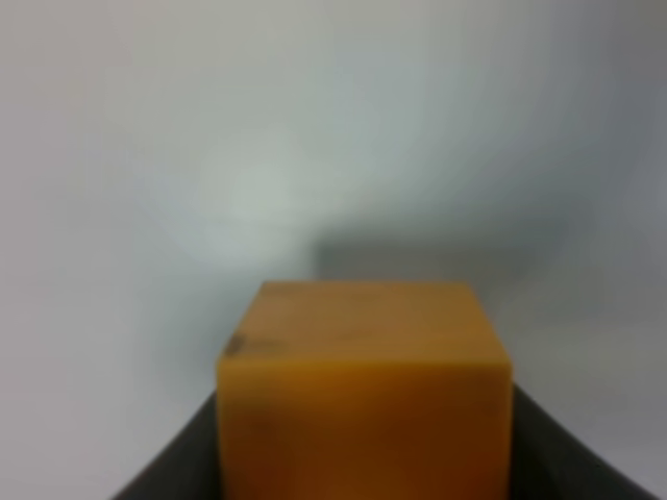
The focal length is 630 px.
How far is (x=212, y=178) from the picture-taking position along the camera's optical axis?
146mm

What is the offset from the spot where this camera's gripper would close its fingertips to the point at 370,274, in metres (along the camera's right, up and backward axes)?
(0.006, 0.024, -0.031)

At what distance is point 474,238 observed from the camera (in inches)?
5.70

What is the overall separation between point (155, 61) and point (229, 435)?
87mm

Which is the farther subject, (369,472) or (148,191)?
(148,191)

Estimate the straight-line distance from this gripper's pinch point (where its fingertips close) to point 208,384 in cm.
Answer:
5.2

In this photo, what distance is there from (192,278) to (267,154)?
0.035 m

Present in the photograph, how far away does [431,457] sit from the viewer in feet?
0.330

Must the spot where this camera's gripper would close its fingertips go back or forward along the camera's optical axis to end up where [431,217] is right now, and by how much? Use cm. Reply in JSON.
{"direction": "forward", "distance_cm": 2.4}

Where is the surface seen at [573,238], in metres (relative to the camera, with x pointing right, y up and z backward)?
(0.053, 0.003, -0.143)

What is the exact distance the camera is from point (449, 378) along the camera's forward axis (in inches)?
3.86

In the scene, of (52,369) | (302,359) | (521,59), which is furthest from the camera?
(52,369)

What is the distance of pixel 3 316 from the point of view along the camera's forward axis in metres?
0.157

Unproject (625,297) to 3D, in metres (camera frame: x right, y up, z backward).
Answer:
(0.065, -0.010, -0.144)

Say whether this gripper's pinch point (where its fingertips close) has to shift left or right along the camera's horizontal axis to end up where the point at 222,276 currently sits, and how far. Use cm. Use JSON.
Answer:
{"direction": "left", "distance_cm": 2.9}

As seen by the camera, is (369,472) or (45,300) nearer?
(369,472)

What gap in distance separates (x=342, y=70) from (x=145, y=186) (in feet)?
0.173

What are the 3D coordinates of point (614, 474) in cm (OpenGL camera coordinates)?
(4.4, -3.5, -10.0)

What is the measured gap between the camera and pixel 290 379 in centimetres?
9.9

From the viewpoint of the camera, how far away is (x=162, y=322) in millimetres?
155

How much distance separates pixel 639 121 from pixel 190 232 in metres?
0.102

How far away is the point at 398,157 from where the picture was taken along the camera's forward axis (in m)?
0.143

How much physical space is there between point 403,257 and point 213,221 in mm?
45

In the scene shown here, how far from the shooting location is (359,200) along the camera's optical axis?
5.72 inches

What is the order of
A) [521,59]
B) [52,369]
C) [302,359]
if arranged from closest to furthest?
[302,359], [521,59], [52,369]

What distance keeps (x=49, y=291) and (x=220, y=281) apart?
0.138 feet

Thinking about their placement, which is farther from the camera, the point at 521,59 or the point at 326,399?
the point at 521,59
